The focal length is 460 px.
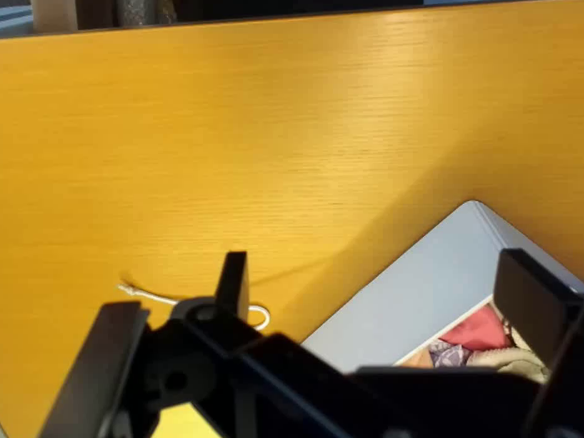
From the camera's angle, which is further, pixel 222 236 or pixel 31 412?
pixel 31 412

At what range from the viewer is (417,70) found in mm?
453

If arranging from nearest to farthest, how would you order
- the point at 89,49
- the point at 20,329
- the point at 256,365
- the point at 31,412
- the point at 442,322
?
the point at 256,365
the point at 442,322
the point at 89,49
the point at 20,329
the point at 31,412

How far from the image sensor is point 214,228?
56.8 centimetres

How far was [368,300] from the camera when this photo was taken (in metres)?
0.568

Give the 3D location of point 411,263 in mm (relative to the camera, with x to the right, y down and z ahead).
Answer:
(140, 53, 537)

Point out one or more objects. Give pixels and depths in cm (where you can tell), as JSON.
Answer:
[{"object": "basket wall", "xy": [424, 293], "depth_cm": 48.5}, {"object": "rope", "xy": [155, 297]}]

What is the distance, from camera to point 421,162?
501 millimetres

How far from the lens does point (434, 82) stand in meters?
0.457

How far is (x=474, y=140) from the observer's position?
19.06 inches

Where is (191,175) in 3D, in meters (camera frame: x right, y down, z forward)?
(-0.117, -0.051, 0.533)

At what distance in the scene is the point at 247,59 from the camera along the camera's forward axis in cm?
46.1

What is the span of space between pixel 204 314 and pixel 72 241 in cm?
55.0

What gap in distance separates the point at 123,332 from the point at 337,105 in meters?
0.406

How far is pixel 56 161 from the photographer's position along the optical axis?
541 mm

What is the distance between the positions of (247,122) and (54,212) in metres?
0.281

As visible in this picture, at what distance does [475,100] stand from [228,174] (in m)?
0.274

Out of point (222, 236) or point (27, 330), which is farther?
point (27, 330)
